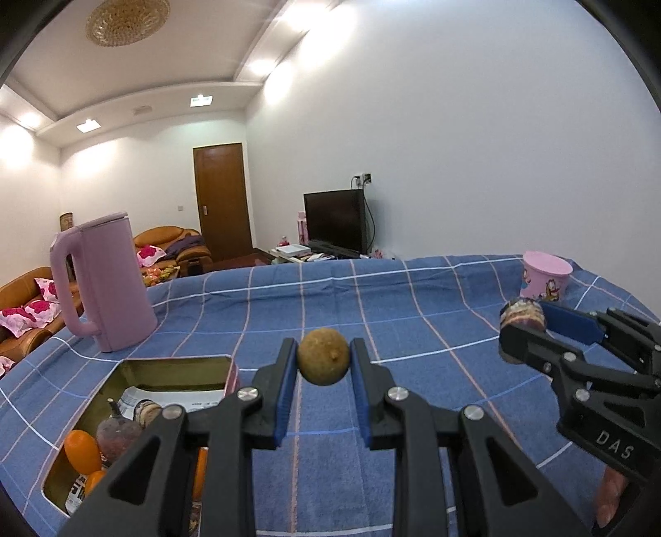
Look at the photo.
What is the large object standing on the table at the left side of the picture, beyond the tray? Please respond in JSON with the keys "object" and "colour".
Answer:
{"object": "pitcher", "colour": "pink"}
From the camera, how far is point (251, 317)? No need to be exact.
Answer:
39 centimeters
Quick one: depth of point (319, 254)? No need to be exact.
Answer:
208 centimeters
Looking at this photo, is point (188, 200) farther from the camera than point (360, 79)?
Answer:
yes
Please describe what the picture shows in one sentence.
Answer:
A black gripper holds a round brown item above a table covered with a blue checked cloth, on which a tray of produce, a pitcher and a cup are placed, with a living area containing sofas, a television and a wooden door in the background.
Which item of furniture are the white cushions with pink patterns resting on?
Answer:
The brown sofa
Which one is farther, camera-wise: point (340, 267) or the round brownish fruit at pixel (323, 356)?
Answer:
point (340, 267)
